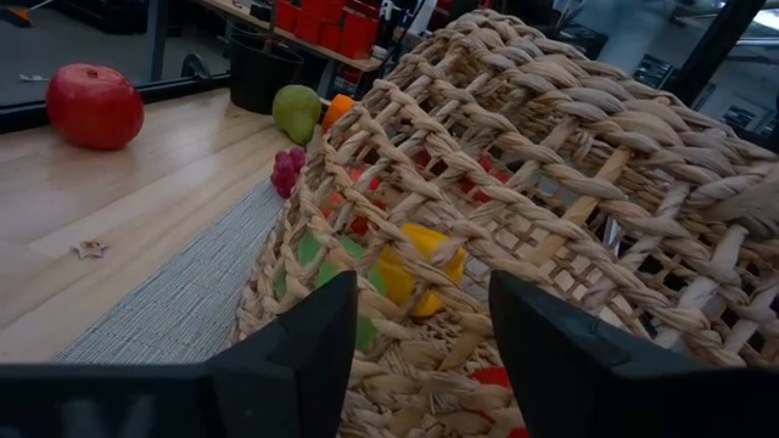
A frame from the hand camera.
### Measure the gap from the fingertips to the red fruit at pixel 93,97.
Approx. 41.8 cm

